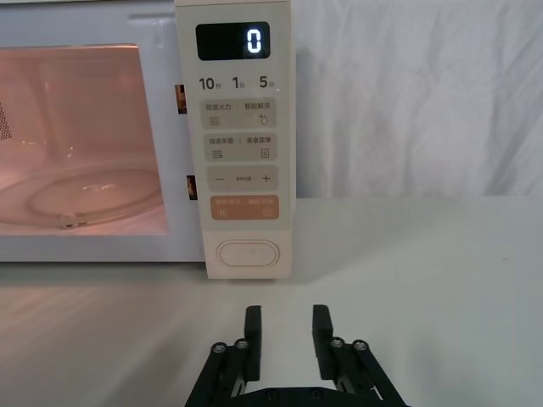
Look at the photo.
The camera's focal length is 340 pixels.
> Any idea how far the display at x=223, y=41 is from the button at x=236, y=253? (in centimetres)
17.5 cm
